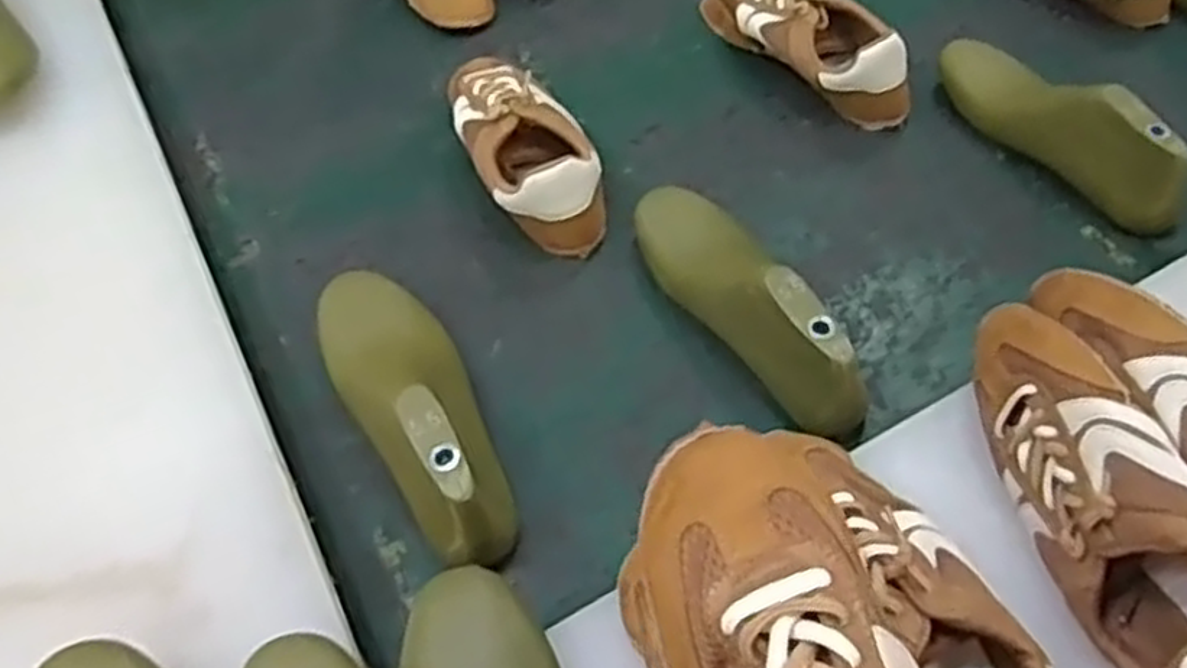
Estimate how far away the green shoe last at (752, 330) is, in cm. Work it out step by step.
Endpoints: (643, 195), (865, 424)
Physical span ~ 20.9 cm
Span in pixels = sqrt((865 - 643)**2 + (424 - 195)**2) = 319 px
Focal length ~ 1010 px
Distance = focal length * physical span / span in pixels = 1010 * 20.9 / 319 = 66.2 cm
